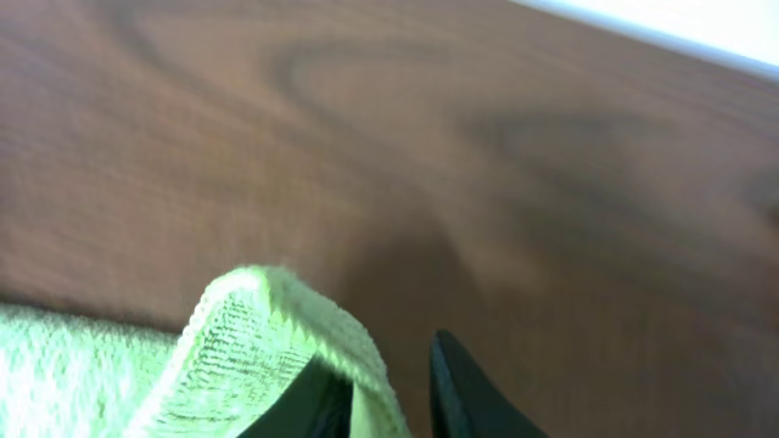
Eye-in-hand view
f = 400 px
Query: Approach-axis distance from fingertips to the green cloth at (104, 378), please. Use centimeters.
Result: Estimated 2.2 centimetres.
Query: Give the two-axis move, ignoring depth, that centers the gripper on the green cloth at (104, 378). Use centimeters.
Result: You'd go 9.2 centimetres to the left and 3.0 centimetres down.
